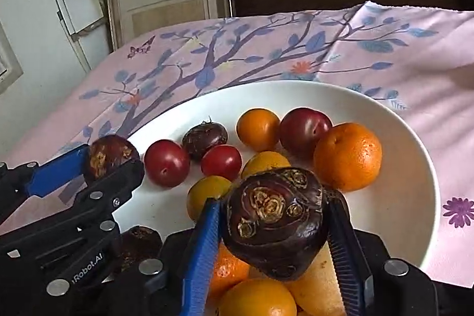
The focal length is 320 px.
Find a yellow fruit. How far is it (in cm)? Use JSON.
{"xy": [257, 312], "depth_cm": 12.9}
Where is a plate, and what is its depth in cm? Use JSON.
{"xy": [398, 206], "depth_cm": 18.6}
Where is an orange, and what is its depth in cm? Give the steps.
Pixel: (349, 152)
Edge pixels: (317, 144), (379, 169)
Size in pixels = √((379 - 317)² + (169 - 144)²) = 67 px
True size ≈ 4.4 cm
Depth = focal length × true size / size in pixels = 320 × 4.4 / 67 = 21.0 cm
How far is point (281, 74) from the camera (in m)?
0.378
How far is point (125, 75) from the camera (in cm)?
48.4
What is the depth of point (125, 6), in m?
1.232
